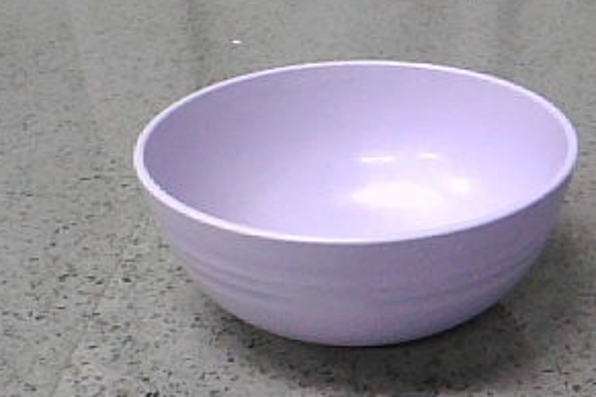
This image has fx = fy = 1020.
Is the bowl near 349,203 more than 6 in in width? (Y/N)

N

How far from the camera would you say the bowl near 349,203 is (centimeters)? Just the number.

36.5

